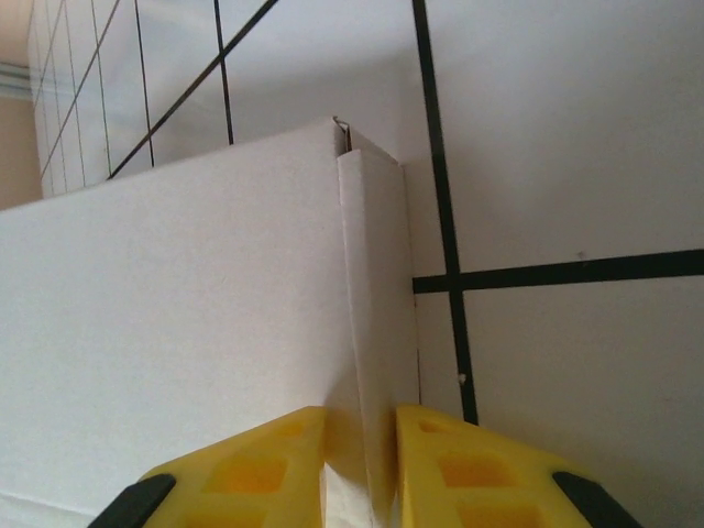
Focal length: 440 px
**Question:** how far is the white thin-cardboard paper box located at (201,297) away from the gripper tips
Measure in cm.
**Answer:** Around 5.1 centimetres

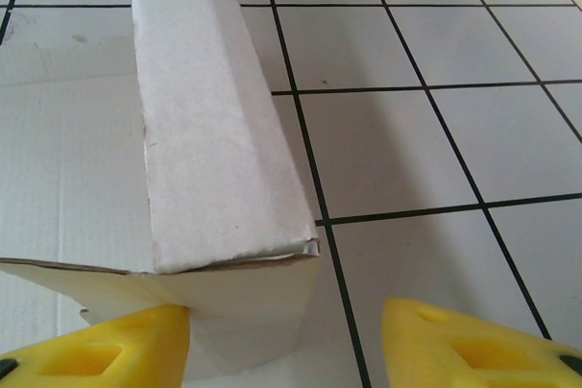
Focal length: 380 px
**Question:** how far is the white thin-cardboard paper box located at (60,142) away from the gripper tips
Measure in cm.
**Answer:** Around 19.3 centimetres

